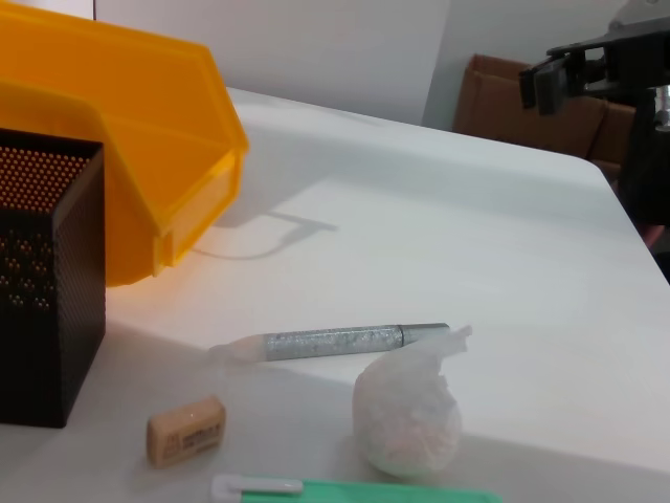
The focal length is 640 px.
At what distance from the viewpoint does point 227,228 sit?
0.461 m

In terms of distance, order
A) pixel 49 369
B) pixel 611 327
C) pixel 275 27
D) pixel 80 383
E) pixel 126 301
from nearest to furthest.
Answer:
1. pixel 49 369
2. pixel 80 383
3. pixel 126 301
4. pixel 611 327
5. pixel 275 27

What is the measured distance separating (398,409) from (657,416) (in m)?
0.185

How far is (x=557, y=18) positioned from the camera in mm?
2703

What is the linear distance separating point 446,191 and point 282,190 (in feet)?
0.510

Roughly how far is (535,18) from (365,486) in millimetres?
2798

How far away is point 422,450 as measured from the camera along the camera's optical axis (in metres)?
0.271

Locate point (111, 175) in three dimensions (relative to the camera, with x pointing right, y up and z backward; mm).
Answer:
(-105, 38, -310)

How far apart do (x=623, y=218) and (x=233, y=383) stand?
1.420 feet

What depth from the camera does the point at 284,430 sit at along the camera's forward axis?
1.011 ft

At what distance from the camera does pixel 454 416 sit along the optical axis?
27.4cm

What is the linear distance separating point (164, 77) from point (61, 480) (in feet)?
0.855

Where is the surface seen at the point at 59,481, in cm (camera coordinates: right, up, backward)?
(-11.1, -9.4, -26.5)

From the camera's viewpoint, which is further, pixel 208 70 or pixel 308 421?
pixel 208 70

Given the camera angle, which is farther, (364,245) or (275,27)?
(275,27)

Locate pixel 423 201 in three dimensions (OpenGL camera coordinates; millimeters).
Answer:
(83, 46, -554)

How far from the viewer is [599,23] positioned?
106.61 inches

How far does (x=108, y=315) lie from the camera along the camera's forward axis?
35.9 centimetres

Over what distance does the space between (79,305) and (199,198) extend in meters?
0.119

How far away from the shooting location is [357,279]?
1.421ft

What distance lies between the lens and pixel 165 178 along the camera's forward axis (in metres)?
0.436

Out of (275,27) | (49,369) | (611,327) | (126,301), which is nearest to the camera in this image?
(49,369)

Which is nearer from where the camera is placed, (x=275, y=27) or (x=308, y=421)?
(x=308, y=421)
